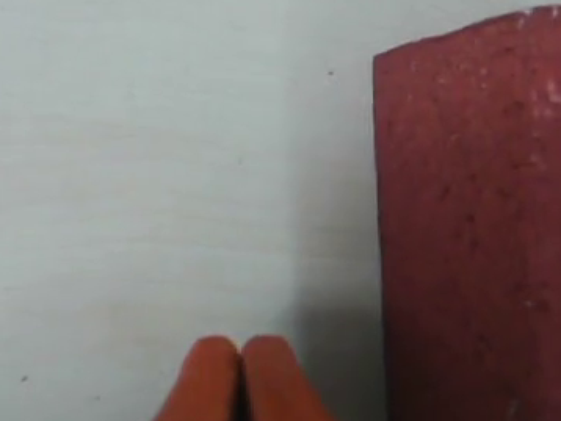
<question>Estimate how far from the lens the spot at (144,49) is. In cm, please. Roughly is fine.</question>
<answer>About 15 cm.</answer>
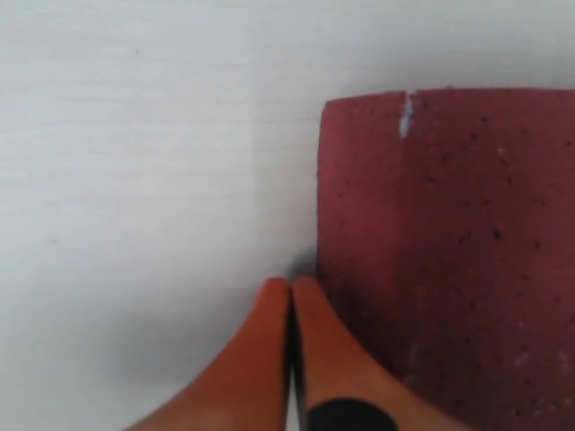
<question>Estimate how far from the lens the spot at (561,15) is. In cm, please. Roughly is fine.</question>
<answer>About 15 cm.</answer>
